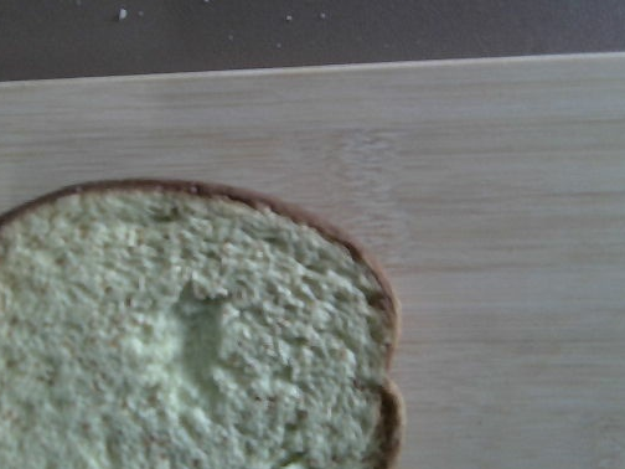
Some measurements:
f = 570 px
What distance separates the spot at column 359, row 171 from the camera? Answer: 15.1 centimeters
Estimate the camera's range to the spot at column 442, row 293. Answer: 15.3 centimeters
Find the depth of the spot at column 169, row 384. Answer: 13.2 centimeters
Distance of the spot at column 5, row 396 from the lens? Answer: 13.2 centimeters
What's the camera depth reading for the spot at column 15, row 447? Answer: 13.1 centimeters
From the camera's point of view, how much farther is the spot at column 220, row 66 than the spot at column 197, row 237? Answer: 3.3 centimeters
How far are the spot at column 442, row 293 and the spot at column 15, row 447 from each other? Answer: 11.1 centimeters
